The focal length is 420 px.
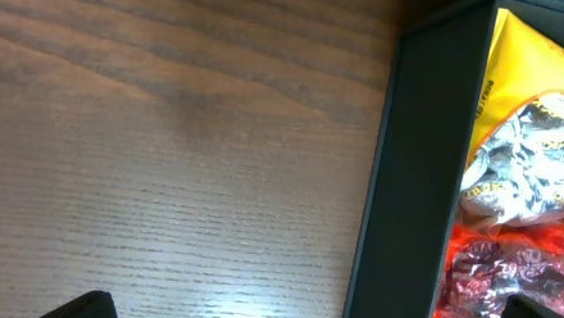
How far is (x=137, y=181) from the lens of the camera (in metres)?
0.21

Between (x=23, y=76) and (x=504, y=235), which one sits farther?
(x=23, y=76)

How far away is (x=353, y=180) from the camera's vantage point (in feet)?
0.74

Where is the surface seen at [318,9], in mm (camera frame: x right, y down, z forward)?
(19, -76, 213)

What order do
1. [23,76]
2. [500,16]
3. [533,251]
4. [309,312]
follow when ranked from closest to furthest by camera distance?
[500,16]
[533,251]
[23,76]
[309,312]

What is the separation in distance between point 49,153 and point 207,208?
7.9cm

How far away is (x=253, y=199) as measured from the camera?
21.9 centimetres

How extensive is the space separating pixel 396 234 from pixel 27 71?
188mm

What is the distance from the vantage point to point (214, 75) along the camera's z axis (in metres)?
0.21

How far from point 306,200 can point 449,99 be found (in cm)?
9.2

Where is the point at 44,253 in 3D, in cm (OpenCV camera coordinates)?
(-11.8, 4.7, 21.0)

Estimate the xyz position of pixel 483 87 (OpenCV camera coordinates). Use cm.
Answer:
(8.0, -2.8, 16.1)

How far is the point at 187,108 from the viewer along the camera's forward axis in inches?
8.30

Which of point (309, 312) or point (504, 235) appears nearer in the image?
point (504, 235)

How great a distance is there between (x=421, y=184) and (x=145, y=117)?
0.14 metres

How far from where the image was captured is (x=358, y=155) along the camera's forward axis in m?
0.22

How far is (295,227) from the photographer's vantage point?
0.22m

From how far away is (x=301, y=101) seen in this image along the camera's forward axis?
0.22 m

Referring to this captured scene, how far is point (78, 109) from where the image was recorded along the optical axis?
20.5 cm

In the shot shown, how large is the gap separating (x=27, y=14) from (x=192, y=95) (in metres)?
0.08

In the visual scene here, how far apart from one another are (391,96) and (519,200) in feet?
0.27

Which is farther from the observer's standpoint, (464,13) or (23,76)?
(23,76)

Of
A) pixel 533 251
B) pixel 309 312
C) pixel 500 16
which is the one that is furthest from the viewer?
pixel 309 312
